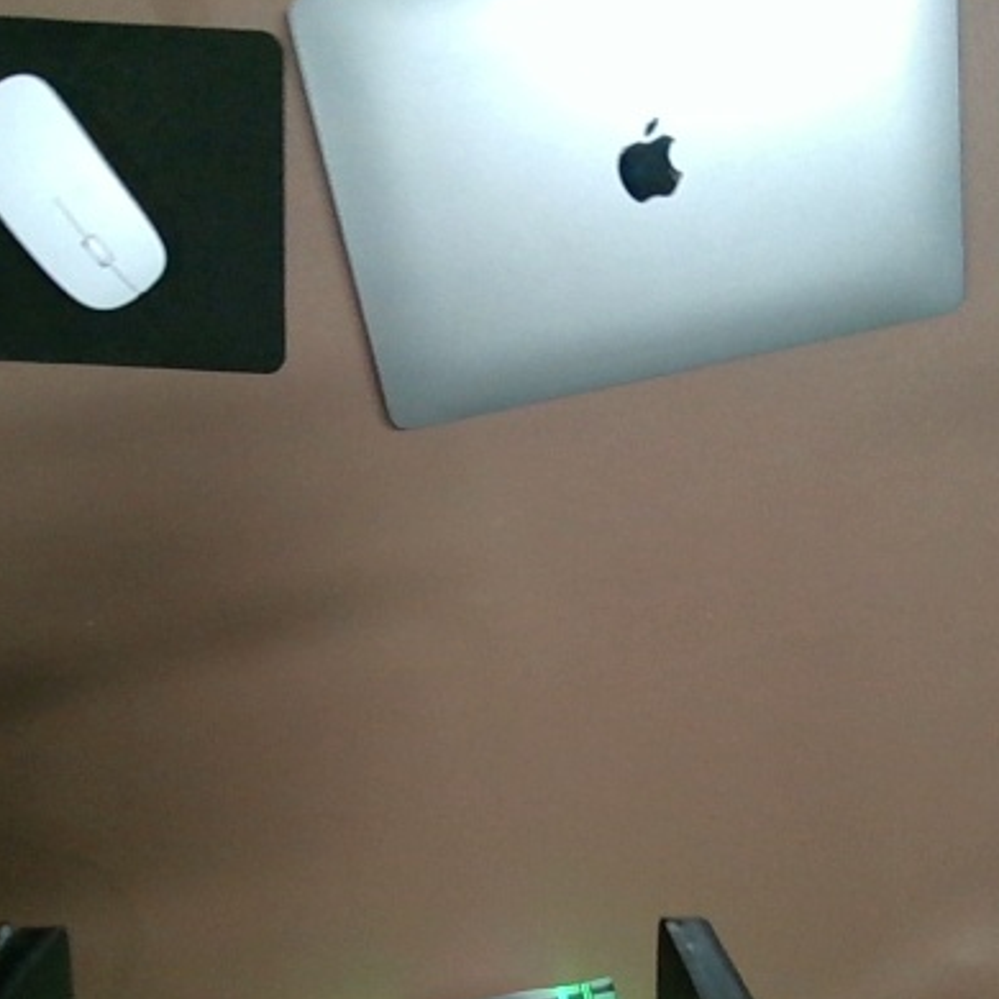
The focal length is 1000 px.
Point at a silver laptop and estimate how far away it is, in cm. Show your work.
Position in the image: (621, 162)
Edge pixels: (339, 211), (957, 76)
Apparent size = √((957 - 339)² + (211 - 76)²) = 633 px
Physical size ≈ 30.1 cm
Depth = focal length · physical size / apparent size = 1000 · 30.1 / 633 = 47.6 cm
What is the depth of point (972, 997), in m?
0.692
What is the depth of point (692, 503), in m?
0.552
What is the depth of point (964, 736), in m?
0.611
